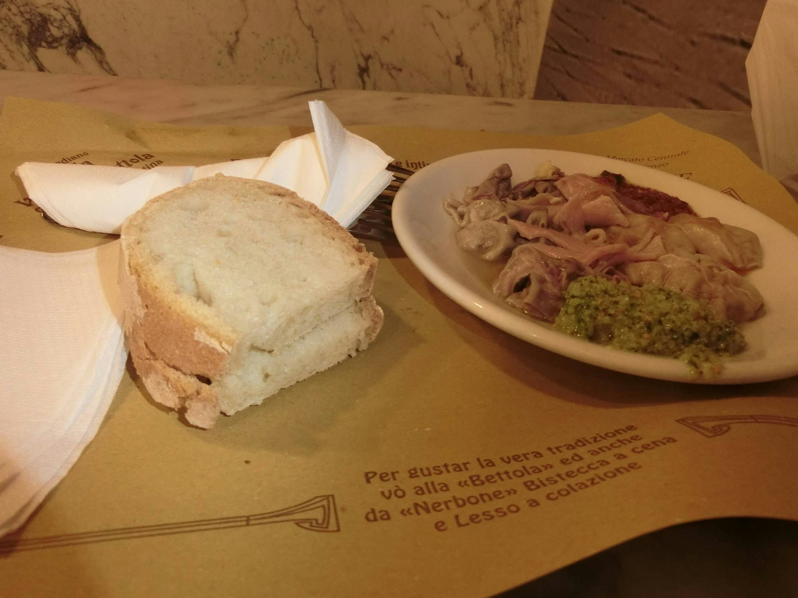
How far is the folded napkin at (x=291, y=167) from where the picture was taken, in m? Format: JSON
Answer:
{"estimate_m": 0.324}
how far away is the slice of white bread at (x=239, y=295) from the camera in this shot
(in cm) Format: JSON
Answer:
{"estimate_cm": 24.7}
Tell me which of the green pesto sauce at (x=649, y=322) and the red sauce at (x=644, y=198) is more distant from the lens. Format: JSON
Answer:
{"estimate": "red sauce"}
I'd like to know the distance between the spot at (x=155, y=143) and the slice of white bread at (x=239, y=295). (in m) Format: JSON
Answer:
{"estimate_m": 0.183}
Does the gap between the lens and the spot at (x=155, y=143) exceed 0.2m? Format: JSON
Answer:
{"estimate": true}
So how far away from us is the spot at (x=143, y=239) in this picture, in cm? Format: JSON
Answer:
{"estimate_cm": 26.2}
